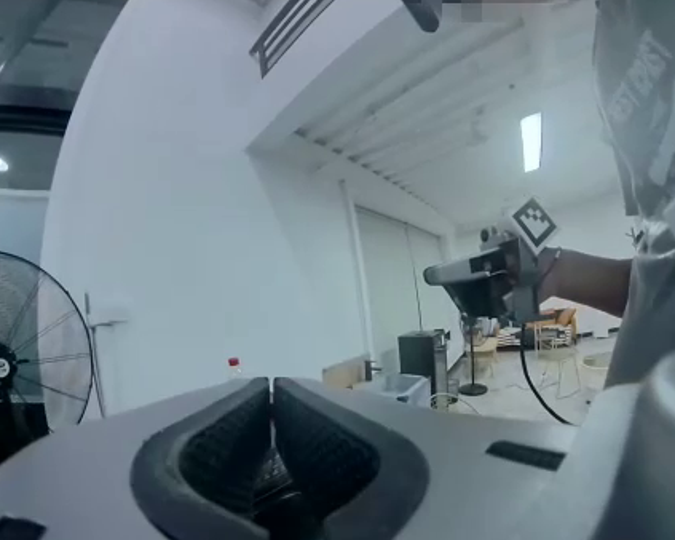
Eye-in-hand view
**Question:** What is the range offset of the point at (474, 192) behind the point at (455, 384), in feet? Answer in a sentence.
**Answer:** The difference in camera distance, the point at (474, 192) minus the point at (455, 384), is 2.1 feet.

**Question:** Measure the straight-line distance from the point at (476, 115) to the point at (474, 192). In feet, please. Answer in a sentence.
**Answer:** The distance of the point at (476, 115) from the point at (474, 192) is about 6.7 feet.

**Question:** How far is the point at (476, 115) from where the picture was taken, in feet? Answer in a sentence.
**Answer:** Relative to the camera, the point at (476, 115) sits at a depth of 6.2 feet.

**Question:** The point at (131, 337) or the point at (479, 190), farther from camera? Answer in a sentence.
**Answer:** Between the point at (131, 337) and the point at (479, 190), the one lying at greater depth is the point at (479, 190).

**Question:** Guess how far the point at (118, 329) is from the lens. In feet, please. Answer in a sentence.
**Answer:** The estimated depth of the point at (118, 329) from the camera is 2.6 feet.

**Question:** Could you estimate how far the point at (185, 329) is from the camera, in feet? Answer in a sentence.
**Answer:** The picture puts the point at (185, 329) at a depth of 3.5 feet.

